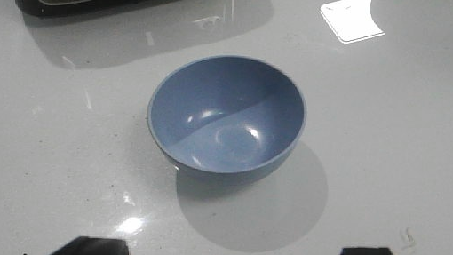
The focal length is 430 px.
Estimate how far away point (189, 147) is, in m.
0.413
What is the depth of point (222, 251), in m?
0.354
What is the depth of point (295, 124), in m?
0.373
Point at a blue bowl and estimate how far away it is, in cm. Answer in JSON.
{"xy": [226, 115], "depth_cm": 43.2}
